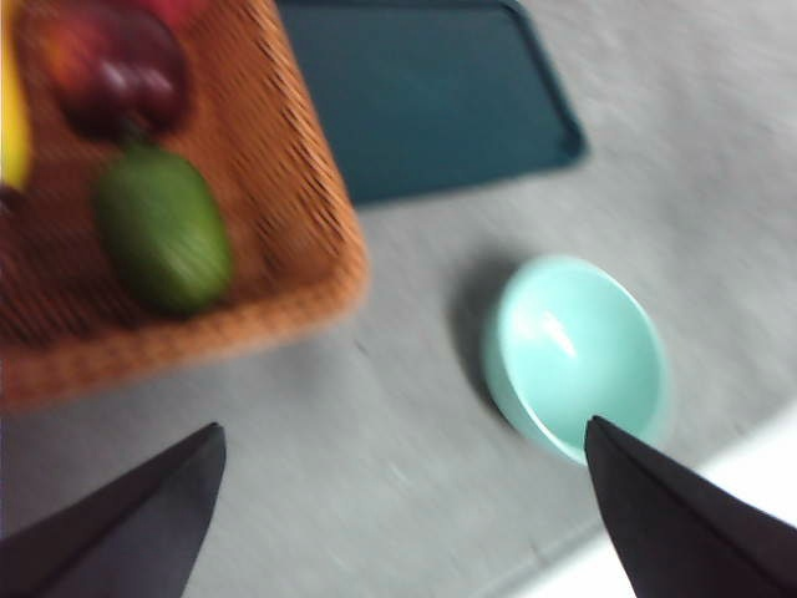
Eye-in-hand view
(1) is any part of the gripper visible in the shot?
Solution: yes, at the bottom
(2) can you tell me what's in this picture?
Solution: a blurry view of a grey surface with an orange-brown basket of fruit, a dark teal tray and a mint-green cup or bowl, with two dark gripper fingers at the bottom.
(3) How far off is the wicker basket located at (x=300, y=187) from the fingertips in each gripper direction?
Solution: 5.8 centimeters to the left; 2.2 centimeters up; 19.6 centimeters forward
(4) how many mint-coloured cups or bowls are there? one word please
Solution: one
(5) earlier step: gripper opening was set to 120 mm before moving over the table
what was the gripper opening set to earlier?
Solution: it was set to 120 mm.
